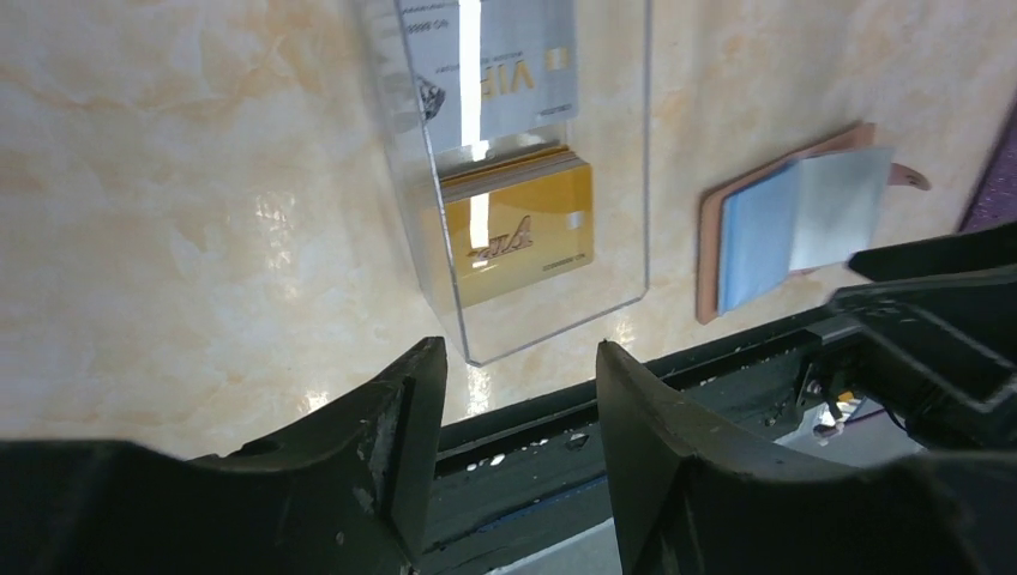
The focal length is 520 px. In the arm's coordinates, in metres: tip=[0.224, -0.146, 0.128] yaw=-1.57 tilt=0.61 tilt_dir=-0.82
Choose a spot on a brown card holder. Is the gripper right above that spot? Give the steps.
Brown card holder: pixel (856, 138)
Where the gripper would land: (402, 229)
Offset right in the image ≈ 0.333 m
Offset up in the image ≈ 0.016 m
Image right, in the arm's axes = (cos(yaw), sin(yaw)) = (cos(-1.57), sin(-1.57)) = (0.001, -1.000)
Image up, in the arm's axes = (-sin(yaw), cos(yaw)) = (1.000, 0.001)
Move = offset right × image right + offset up × image up = 0.333 × (0.001, -1.000) + 0.016 × (1.000, 0.001) = (0.016, -0.333) m
Target = tip + move = (0.224, -0.146) + (0.016, -0.333) = (0.240, -0.479) m
Distance to move = √(0.016² + (-0.333)²) = 0.333 m
Lined up (within 0.02 m)? 0.333 ≥ 0.02, so no
